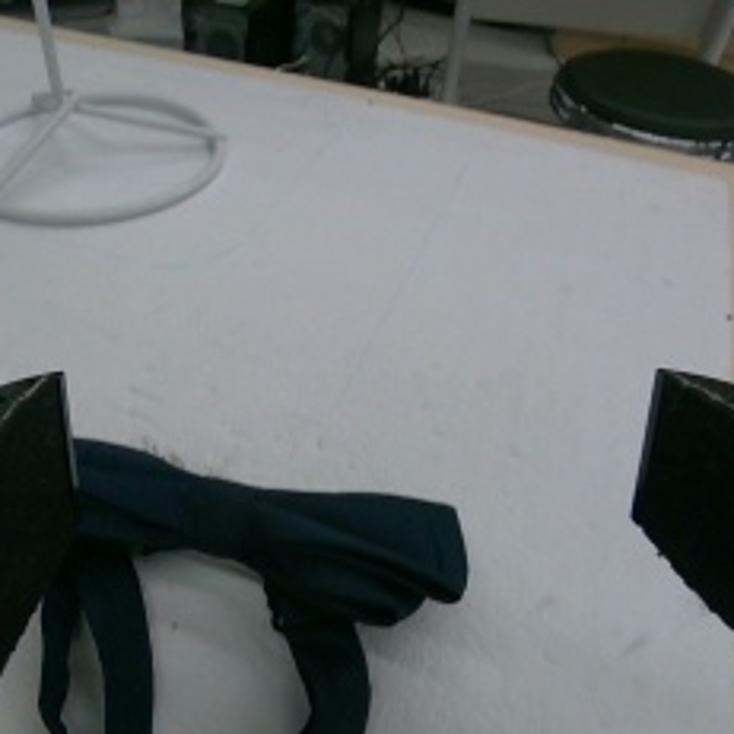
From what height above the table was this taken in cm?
The camera is at 16.7 centimetres.
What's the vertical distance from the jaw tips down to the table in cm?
The drop is 8.5 centimetres.
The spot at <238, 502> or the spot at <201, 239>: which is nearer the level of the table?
The spot at <201, 239> is lower.
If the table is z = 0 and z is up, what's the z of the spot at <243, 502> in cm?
Its height is 2.7 centimetres.
